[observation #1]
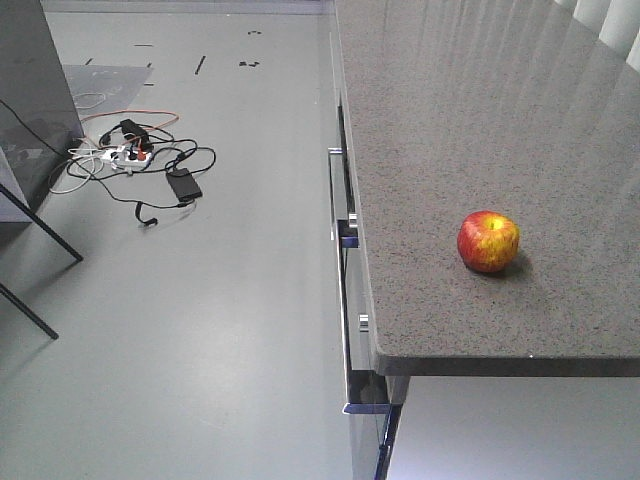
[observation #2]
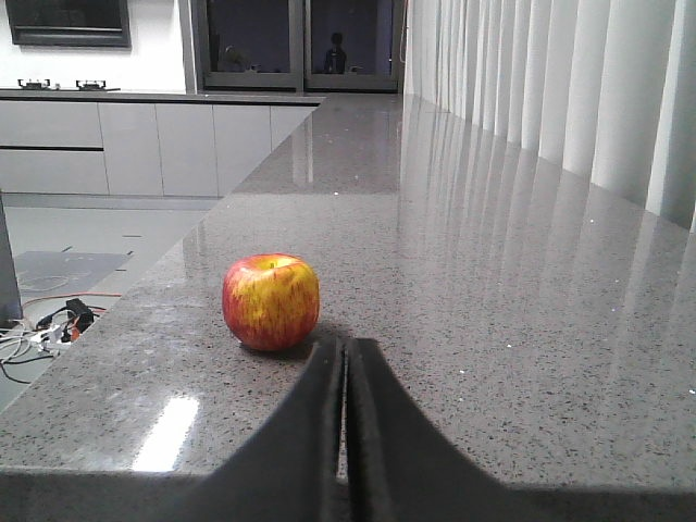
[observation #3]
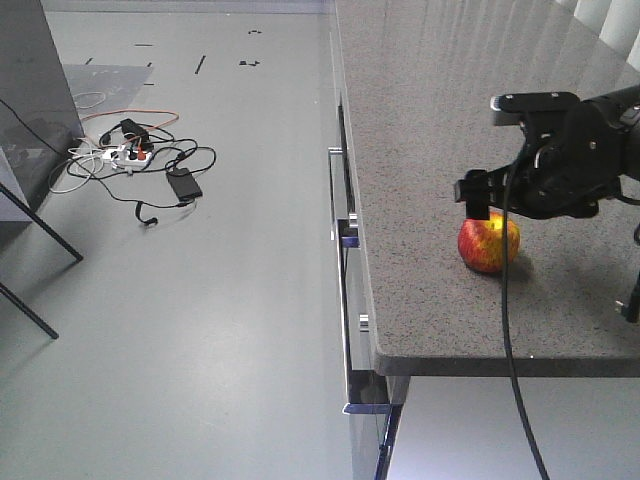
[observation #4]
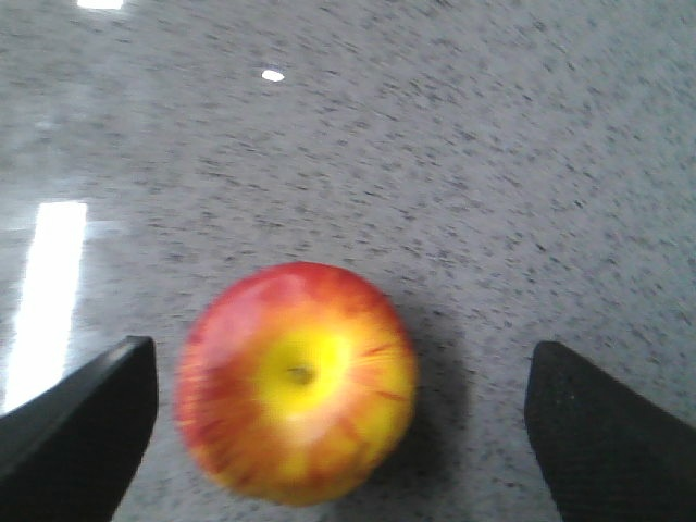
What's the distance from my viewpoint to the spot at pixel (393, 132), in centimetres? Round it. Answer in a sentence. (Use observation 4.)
The camera is separated from the spot at pixel (393, 132) by 24 centimeters.
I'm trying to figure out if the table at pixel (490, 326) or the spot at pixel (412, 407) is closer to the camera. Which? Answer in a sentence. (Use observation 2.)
Comparing the table at pixel (490, 326) and the spot at pixel (412, 407), the smaller distance from the camera belongs to the spot at pixel (412, 407).
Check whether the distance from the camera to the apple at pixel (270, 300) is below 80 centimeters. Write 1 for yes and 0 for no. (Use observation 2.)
1
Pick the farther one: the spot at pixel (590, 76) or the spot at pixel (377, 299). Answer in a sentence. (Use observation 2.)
Of the spot at pixel (590, 76) and the spot at pixel (377, 299), the more remote from the camera is the spot at pixel (590, 76).
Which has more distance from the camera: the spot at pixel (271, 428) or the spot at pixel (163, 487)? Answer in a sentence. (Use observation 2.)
Of the spot at pixel (163, 487) and the spot at pixel (271, 428), the more distant from the viewpoint is the spot at pixel (163, 487).
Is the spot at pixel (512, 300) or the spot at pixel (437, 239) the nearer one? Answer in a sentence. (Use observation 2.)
For the spot at pixel (512, 300) versus the spot at pixel (437, 239), closer to the camera is the spot at pixel (512, 300).
